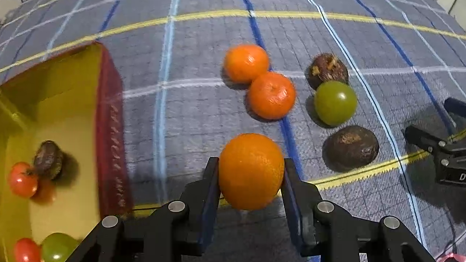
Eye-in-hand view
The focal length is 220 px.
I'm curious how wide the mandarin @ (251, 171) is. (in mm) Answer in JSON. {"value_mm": 30}
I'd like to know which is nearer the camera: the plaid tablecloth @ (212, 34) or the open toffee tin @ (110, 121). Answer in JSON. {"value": "open toffee tin"}
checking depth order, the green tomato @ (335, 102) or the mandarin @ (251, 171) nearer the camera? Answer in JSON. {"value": "mandarin"}
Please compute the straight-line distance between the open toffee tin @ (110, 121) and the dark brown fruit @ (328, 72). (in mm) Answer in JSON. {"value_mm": 187}
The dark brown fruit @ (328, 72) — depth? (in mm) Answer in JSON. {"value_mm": 194}
